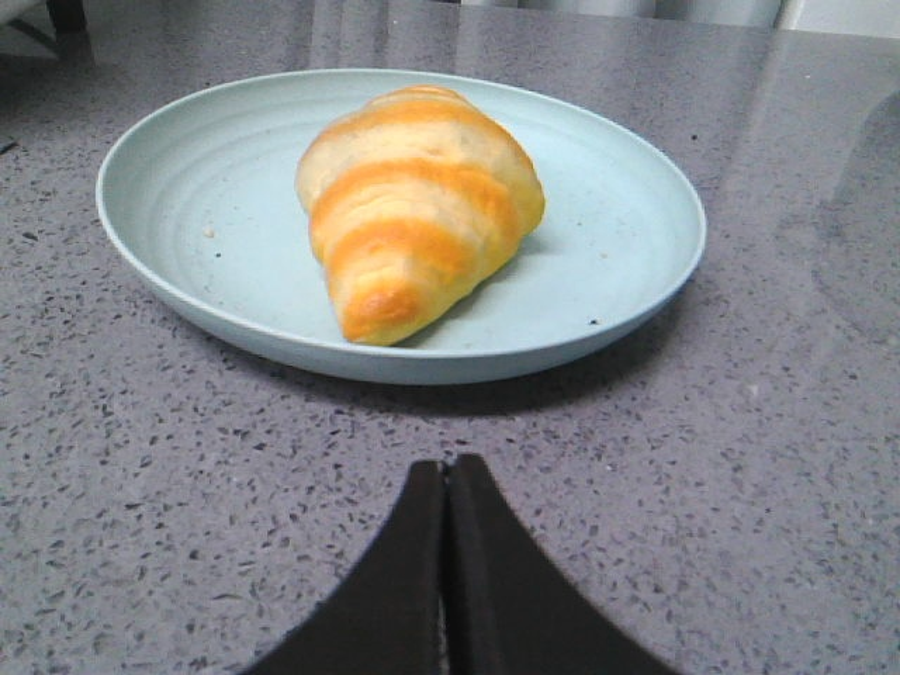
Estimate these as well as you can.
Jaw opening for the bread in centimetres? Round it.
8

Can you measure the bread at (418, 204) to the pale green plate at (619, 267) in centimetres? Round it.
8

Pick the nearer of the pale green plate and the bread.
bread

